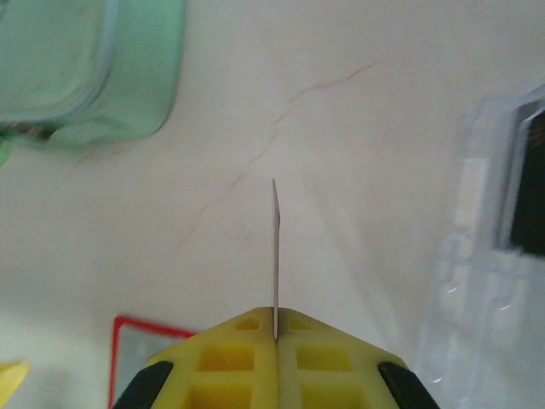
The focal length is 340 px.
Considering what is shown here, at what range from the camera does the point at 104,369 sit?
1.058 feet

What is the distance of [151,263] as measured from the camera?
0.31 m

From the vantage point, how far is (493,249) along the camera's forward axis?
215 millimetres

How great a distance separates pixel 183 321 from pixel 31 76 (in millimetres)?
232

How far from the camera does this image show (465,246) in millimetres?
221

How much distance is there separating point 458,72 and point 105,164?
1.051ft

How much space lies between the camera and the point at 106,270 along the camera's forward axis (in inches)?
12.94

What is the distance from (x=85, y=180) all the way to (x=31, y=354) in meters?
0.20

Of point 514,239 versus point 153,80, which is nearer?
point 514,239

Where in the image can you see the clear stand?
[485,282]

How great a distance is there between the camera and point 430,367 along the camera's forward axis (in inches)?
8.80

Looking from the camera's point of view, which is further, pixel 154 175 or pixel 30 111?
pixel 154 175

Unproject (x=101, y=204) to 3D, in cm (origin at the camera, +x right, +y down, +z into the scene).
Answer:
(-17.1, 0.0, 33.6)

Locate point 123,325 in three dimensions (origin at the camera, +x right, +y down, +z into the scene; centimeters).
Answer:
(-14.0, 11.4, 31.6)

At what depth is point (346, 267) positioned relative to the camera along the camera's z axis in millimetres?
247

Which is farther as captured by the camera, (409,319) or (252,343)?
(409,319)

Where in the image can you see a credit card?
(275, 247)

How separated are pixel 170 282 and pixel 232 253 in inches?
2.67

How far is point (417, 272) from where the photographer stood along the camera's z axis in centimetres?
23.0
